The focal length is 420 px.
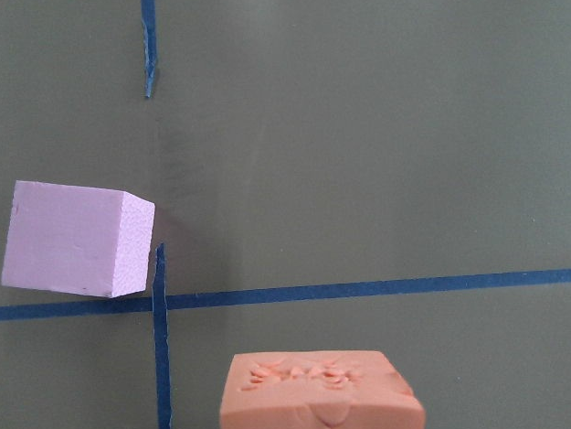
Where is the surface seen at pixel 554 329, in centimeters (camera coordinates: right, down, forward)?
(18.5, 8.0, 29.1)

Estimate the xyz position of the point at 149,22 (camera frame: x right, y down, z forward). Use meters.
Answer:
(-0.099, -0.140, 0.309)

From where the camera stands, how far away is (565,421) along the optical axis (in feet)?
0.933

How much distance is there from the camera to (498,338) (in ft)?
0.951

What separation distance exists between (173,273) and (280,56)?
173 mm

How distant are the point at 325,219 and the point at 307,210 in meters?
0.014

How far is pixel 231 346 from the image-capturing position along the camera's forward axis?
287 millimetres

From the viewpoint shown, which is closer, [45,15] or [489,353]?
[489,353]

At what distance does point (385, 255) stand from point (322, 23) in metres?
0.174

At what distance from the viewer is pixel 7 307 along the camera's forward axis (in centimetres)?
28.7

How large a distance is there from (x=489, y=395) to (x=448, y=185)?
146 mm

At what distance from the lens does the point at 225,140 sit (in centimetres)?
30.2

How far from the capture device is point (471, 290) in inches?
11.54

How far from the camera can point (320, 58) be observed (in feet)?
1.011

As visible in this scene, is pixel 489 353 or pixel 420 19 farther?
pixel 420 19

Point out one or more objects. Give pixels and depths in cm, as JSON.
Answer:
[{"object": "pink block", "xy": [75, 238], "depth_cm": 23.5}, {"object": "orange block", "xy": [322, 393], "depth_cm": 13.1}]

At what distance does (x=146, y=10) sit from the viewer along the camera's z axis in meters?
0.310
